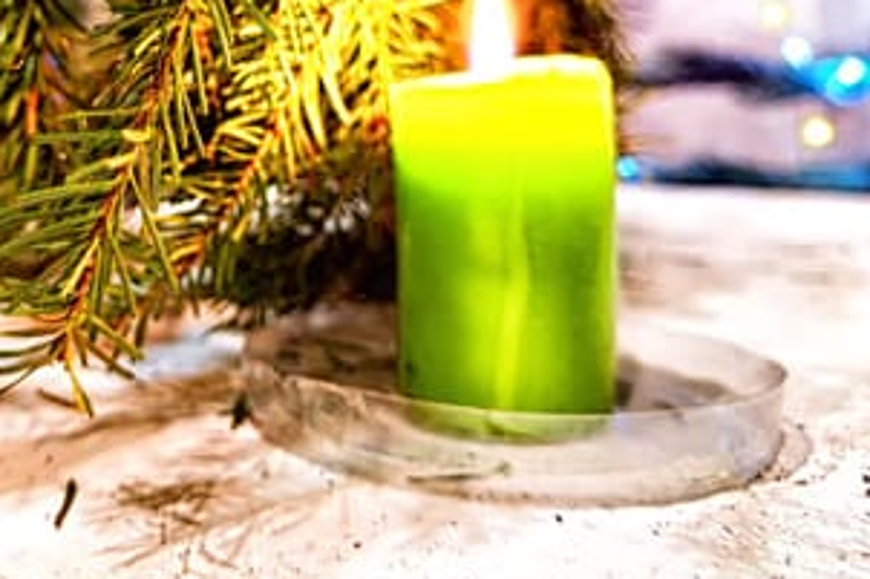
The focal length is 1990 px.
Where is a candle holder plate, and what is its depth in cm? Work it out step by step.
Position in the image: (583, 459)
Edge pixels: (249, 396), (779, 436)
Apparent size = sqrt((779 - 249)**2 + (436 - 396)**2) = 532 px
Real size ~ 11.9 cm
Depth = focal length * real size / apparent size = 1990 * 11.9 / 532 = 44.5 cm
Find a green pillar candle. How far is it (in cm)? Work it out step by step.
Position in the image: (508, 237)
Edge pixels: (508, 44), (508, 410)
Apparent size = 410 - 44 = 366 px
Real size ~ 8.4 cm
Depth = focal length * real size / apparent size = 1990 * 8.4 / 366 = 45.7 cm
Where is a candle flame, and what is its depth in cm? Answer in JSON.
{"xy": [491, 27], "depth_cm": 46.6}
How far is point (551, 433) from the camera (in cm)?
43.2
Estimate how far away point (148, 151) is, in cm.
41.9
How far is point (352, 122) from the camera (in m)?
0.499
